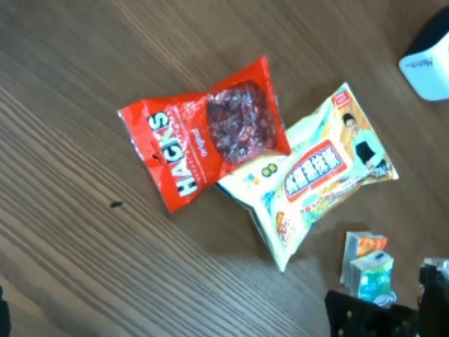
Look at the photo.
If the yellow wipes pack were picked up and set down at the red foil packet, it would have traveled across the image to the left.
Toward the red foil packet, the yellow wipes pack must move in the image in this vertical direction: up.
